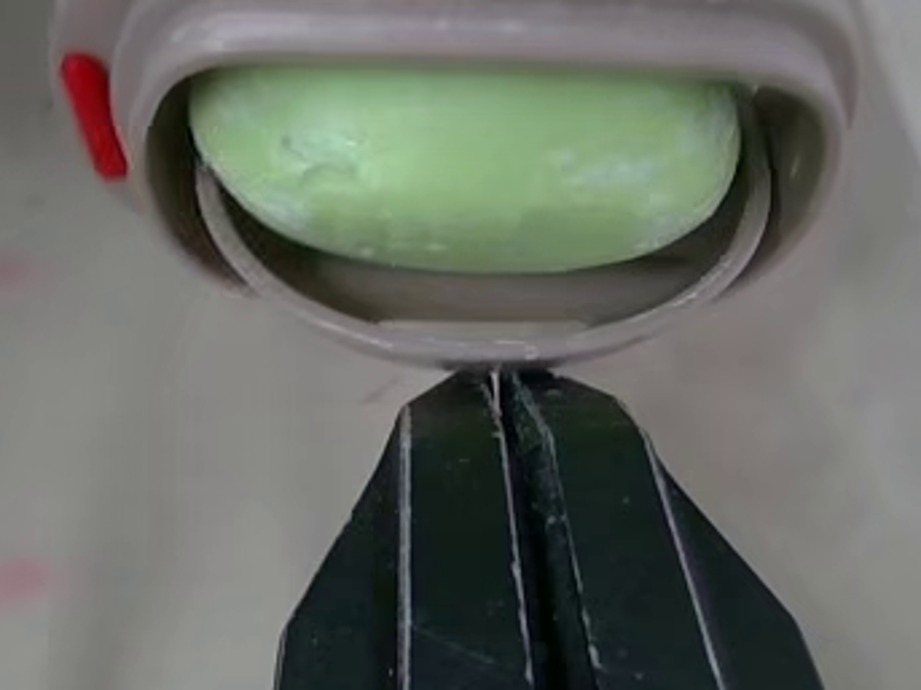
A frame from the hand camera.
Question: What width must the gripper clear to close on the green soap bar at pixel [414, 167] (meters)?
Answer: About 0.015 meters

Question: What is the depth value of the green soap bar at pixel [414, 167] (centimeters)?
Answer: About 7.5 centimeters

